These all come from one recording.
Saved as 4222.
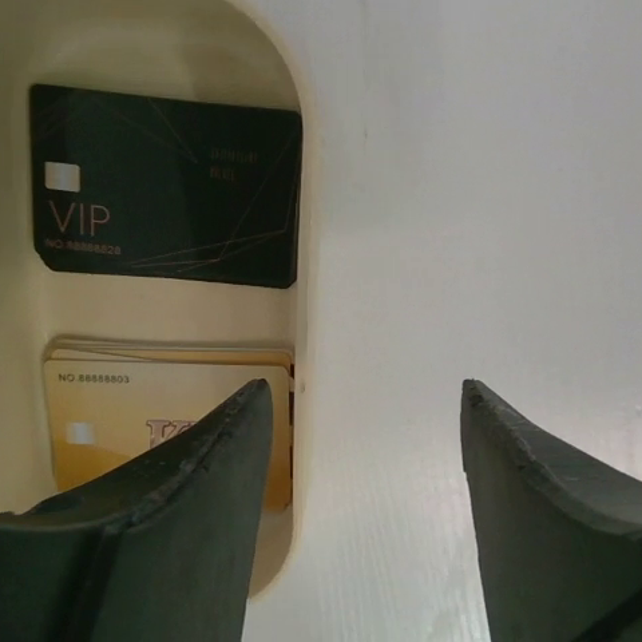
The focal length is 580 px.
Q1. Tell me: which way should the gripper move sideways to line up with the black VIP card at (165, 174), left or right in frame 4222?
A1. Left.

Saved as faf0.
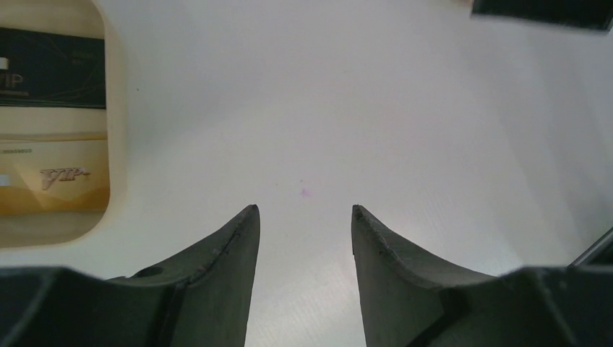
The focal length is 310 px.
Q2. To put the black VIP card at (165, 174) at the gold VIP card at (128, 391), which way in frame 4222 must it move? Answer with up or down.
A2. Down.

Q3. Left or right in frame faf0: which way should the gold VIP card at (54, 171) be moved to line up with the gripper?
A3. Right.

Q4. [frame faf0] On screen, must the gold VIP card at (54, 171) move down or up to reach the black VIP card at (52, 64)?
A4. Up.

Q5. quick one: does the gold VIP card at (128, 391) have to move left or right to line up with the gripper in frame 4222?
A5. Right.

